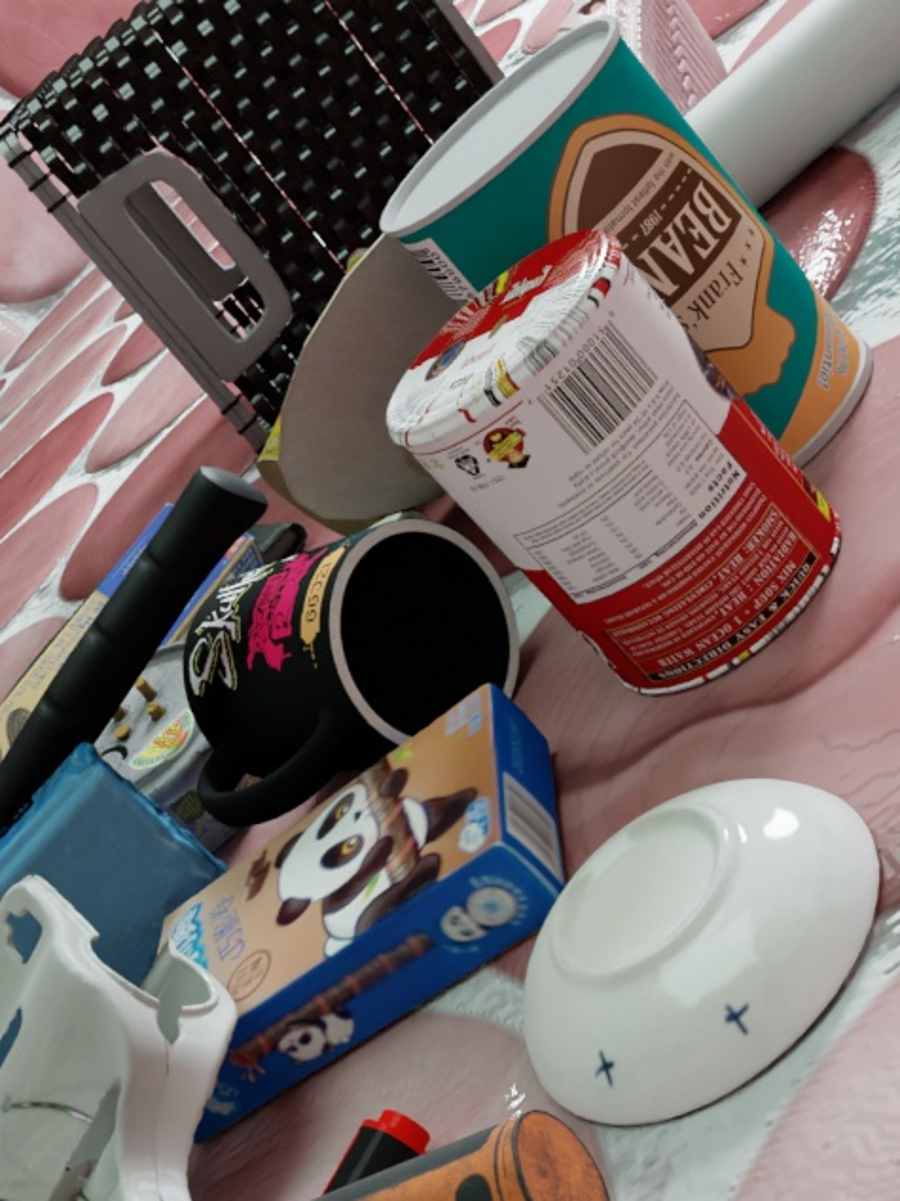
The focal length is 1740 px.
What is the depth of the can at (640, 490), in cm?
53.3
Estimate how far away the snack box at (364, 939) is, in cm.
54.9
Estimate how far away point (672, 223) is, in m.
0.546
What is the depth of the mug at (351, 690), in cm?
62.3
